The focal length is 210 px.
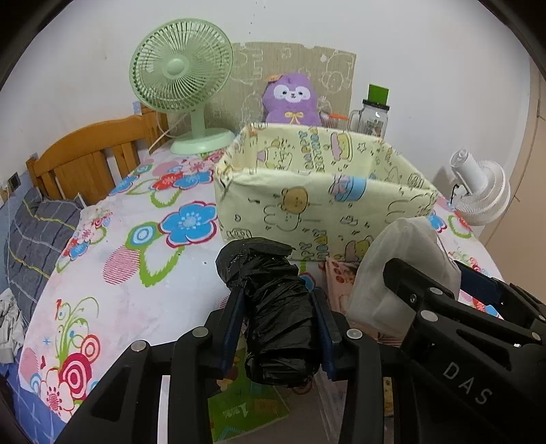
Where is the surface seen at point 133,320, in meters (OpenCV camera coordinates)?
(-0.130, 0.075, 0.151)

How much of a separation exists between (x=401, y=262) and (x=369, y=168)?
216 mm

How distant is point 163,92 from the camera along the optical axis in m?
0.29

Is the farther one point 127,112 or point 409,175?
point 127,112

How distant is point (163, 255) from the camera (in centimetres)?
21.0

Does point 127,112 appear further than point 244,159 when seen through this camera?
Yes

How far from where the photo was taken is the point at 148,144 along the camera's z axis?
52.7 cm

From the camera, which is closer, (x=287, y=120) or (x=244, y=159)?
(x=244, y=159)

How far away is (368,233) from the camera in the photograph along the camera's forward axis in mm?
176

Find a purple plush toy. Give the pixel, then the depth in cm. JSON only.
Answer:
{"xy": [292, 99], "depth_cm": 42.0}

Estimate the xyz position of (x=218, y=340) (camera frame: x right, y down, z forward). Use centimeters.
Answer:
(-2.2, 3.9, 7.2)

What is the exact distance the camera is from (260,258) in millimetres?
131

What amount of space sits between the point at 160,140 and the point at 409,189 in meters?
0.66

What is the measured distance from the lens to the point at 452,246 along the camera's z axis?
0.771ft

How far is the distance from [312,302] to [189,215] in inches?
8.49

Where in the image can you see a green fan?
[180,68]

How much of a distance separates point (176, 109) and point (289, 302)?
0.43m

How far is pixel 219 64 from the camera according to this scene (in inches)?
11.25

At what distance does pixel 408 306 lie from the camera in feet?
0.32
